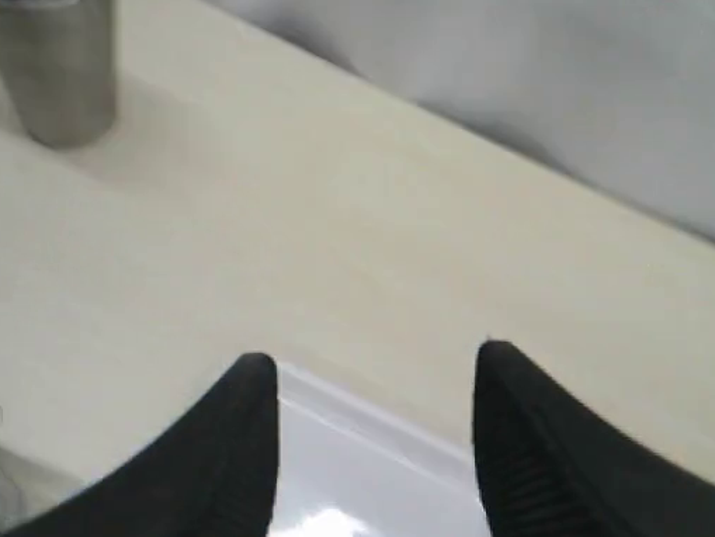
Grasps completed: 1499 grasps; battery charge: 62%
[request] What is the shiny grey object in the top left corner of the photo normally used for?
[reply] It is normally used for holding a drink.
[request] So which is further, point (247, 262) or point (107, 34)?
[reply] Point (247, 262)
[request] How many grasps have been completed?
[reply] 1499 grasps have been completed.
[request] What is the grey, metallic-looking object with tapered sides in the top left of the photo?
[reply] It is a metal cup.
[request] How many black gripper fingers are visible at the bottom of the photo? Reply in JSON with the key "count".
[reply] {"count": 2}
[request] how far away is the tumbler seen at (42, 41) from the camera in this shot
Answer in centimeters. No need to be exact.
[reply] 37 centimeters
[request] What's the camera depth reading for point (261, 495), in centimeters? No need to be exact.
[reply] 11 centimeters
